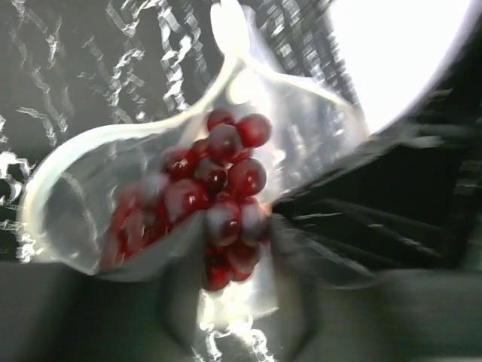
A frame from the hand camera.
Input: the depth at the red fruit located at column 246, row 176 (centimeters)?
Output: 14.6 cm
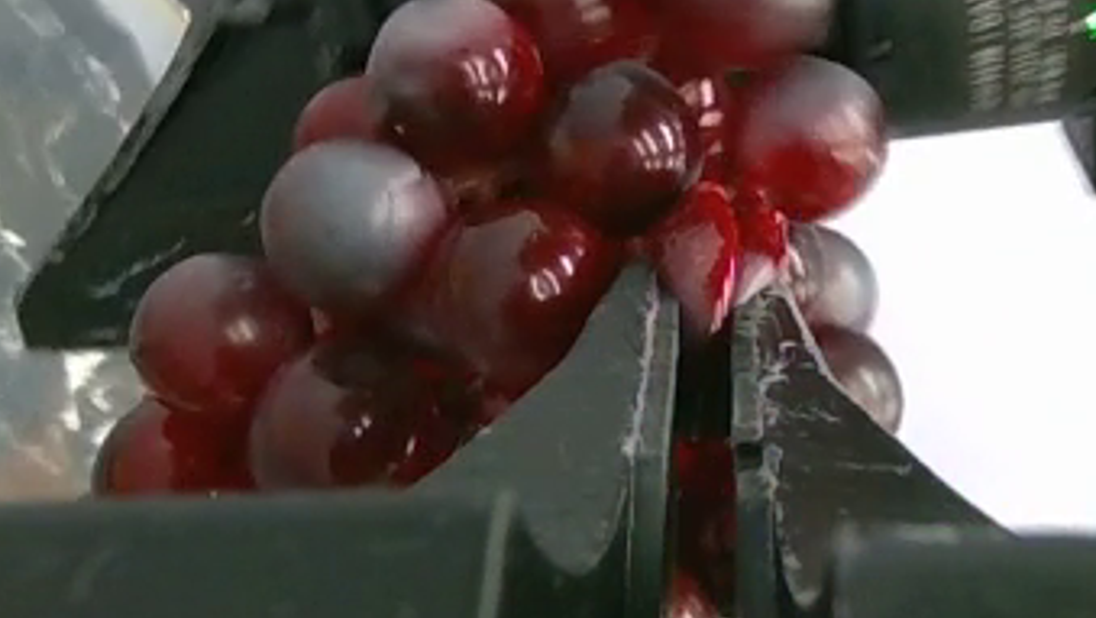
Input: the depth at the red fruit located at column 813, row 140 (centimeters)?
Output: 15.1 cm
